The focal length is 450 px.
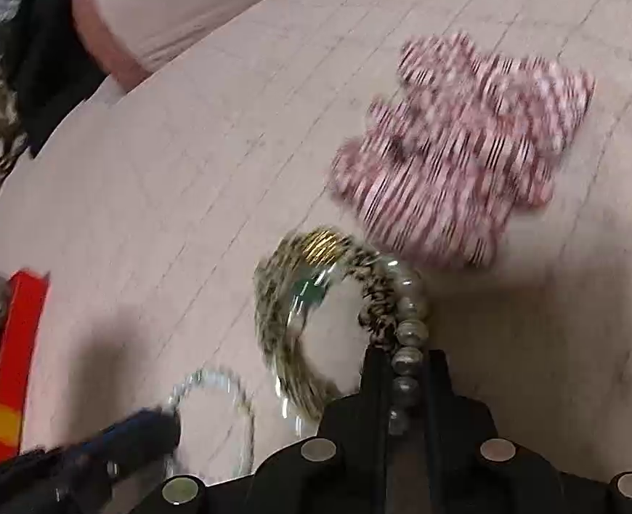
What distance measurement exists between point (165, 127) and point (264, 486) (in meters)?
0.324

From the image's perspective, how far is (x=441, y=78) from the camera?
12.9 cm

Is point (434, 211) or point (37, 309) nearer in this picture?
point (434, 211)

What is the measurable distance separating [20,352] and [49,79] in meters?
0.495

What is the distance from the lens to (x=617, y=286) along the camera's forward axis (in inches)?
3.91

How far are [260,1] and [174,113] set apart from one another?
14.5 centimetres

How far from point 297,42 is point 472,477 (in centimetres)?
27.5

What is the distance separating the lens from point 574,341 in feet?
0.334

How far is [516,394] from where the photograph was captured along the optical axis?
0.348 ft

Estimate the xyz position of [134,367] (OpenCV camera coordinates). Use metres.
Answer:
(-0.098, 0.058, 0.220)

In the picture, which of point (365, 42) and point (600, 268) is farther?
point (365, 42)

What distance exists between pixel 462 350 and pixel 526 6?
0.512ft

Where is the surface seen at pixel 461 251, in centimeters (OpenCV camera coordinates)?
(3.9, -0.1, 11.5)

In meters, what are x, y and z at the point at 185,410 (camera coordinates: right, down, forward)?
(-0.059, 0.067, 0.184)

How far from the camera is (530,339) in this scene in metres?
0.110

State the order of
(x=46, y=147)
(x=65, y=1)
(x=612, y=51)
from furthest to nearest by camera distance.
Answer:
(x=46, y=147) > (x=65, y=1) > (x=612, y=51)

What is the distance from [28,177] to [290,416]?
2.253 ft

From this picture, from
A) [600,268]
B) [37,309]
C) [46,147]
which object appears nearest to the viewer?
[600,268]

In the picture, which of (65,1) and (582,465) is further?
(65,1)

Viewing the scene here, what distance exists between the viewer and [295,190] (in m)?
0.200

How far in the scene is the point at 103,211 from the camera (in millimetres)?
343

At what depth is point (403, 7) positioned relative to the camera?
0.720 feet

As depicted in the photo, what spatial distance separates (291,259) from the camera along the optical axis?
16.2 cm
